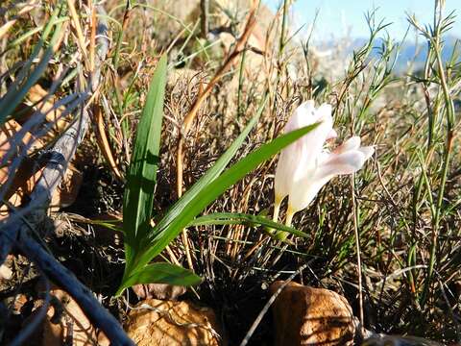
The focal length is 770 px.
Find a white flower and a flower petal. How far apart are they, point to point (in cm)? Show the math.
White flower: at (313, 160), depth ≈ 25.4 cm
Flower petal: at (341, 163), depth ≈ 24.9 cm
Difference across the image ≈ 0.9 cm
Depth difference = 25.4 - 24.9 = 0.5 cm
Straight-line distance = sqrt(difference across the image^2 + depth difference^2) = sqrt(0.9^2 + 0.5^2) = 1.0 cm
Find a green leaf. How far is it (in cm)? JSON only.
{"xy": [144, 165], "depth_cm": 24.6}
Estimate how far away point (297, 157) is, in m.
0.254
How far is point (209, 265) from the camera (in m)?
0.283
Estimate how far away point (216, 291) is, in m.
0.280
